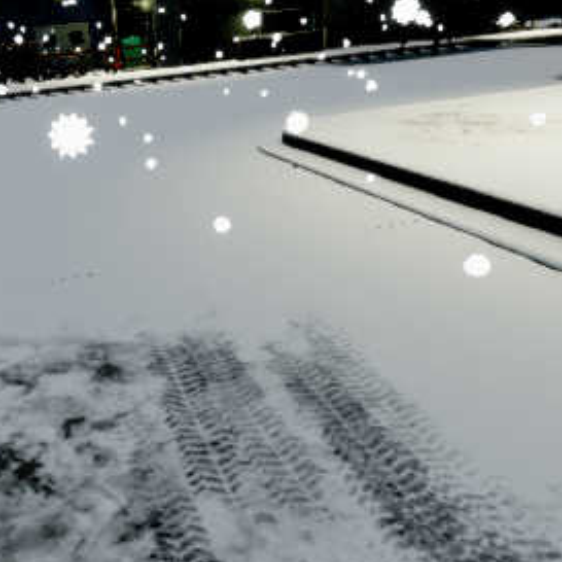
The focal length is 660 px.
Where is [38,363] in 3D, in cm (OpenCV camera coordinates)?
(-160, 54, 410)

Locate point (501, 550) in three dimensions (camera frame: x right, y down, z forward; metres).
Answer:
(0.80, 1.03, 2.73)

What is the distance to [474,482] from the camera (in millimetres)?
3103

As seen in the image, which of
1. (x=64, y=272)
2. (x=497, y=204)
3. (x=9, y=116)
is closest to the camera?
(x=64, y=272)

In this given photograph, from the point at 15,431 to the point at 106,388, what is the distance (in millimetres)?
613

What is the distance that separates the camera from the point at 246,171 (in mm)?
9300

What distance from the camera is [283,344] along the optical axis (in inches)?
171

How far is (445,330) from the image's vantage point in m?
4.50

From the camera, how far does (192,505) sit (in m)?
2.89

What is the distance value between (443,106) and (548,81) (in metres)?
5.77

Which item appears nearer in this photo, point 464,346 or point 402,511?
point 402,511

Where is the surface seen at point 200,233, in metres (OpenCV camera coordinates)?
(-0.85, -0.48, 6.66)

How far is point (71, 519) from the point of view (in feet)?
9.09

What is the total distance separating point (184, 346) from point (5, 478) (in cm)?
156

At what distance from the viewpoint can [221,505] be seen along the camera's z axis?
291 centimetres

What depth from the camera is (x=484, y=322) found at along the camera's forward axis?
462 centimetres

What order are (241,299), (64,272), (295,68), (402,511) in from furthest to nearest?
(295,68) → (64,272) → (241,299) → (402,511)

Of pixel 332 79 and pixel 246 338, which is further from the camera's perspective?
pixel 332 79

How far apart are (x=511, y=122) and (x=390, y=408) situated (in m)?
7.64

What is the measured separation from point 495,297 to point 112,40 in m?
34.0

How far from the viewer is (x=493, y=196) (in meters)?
6.58

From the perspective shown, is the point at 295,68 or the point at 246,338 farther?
the point at 295,68

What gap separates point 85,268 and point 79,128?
3.62 metres
